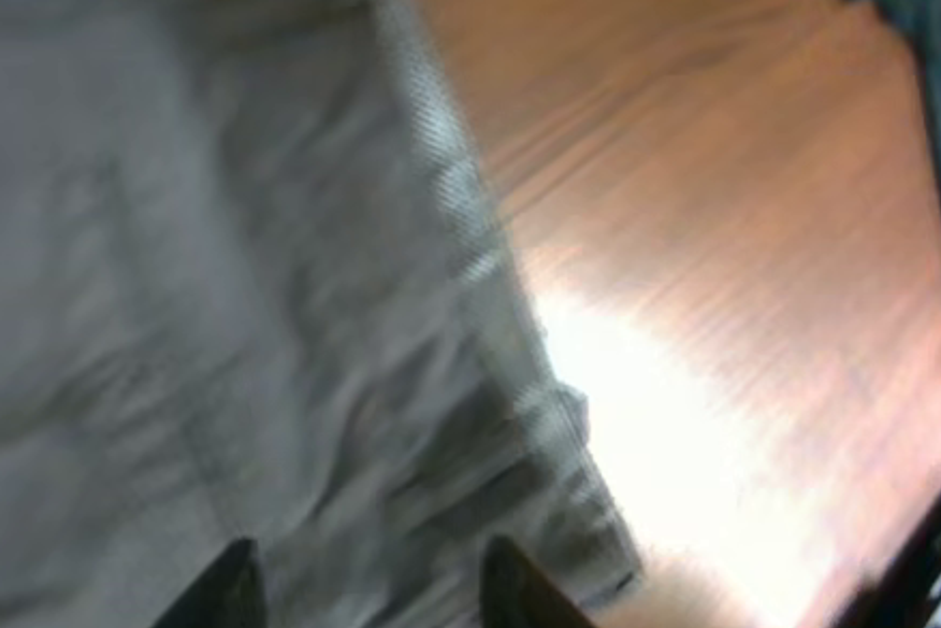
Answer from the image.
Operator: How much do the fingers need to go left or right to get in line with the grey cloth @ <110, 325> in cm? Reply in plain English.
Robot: My estimate is 8.3 cm to the left.
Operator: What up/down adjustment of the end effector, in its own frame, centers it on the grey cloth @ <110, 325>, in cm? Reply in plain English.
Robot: It's 2.4 cm down in the gripper's frame.
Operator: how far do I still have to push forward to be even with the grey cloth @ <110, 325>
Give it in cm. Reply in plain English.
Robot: Estimated 12.5 cm.
